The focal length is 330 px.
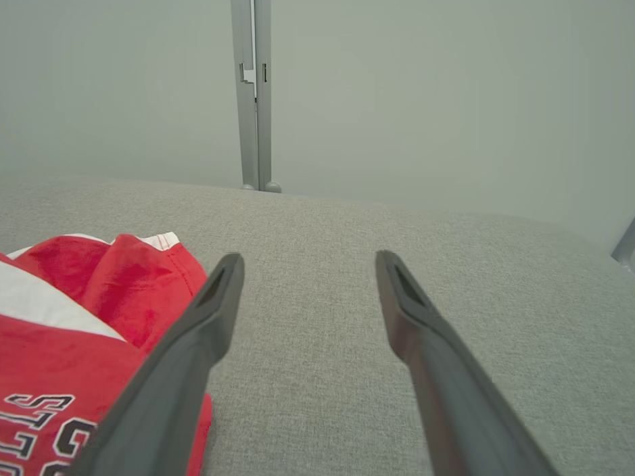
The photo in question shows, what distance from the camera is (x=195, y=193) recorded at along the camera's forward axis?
44.3 centimetres

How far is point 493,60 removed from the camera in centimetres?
62.0

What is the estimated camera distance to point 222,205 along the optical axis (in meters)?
0.41

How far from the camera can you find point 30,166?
0.76 metres

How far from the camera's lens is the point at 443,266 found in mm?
329

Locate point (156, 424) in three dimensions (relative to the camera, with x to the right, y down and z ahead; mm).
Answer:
(-27, 32, 55)

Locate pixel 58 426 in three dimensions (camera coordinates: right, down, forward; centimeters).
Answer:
(-11.0, 8.1, 13.3)

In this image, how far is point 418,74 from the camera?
0.64m

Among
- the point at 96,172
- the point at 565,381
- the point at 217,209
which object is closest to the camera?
the point at 565,381

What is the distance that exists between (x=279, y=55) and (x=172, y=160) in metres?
0.33

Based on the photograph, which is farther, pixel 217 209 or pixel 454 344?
pixel 217 209

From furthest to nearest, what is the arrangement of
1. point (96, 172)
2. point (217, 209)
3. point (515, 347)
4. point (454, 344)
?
1. point (96, 172)
2. point (217, 209)
3. point (515, 347)
4. point (454, 344)

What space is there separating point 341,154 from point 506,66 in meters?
0.34

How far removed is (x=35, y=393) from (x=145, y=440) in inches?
5.40

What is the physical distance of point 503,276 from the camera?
326mm

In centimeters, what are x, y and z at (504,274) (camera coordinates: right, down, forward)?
(17.8, 3.5, 32.8)

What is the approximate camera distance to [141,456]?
0.167 ft

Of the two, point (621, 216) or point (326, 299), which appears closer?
point (326, 299)

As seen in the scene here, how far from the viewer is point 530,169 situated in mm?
724

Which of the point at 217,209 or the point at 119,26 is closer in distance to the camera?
the point at 217,209

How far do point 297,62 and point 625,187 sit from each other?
29.35 inches

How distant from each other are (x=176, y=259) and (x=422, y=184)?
2.002ft

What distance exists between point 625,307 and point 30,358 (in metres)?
0.44
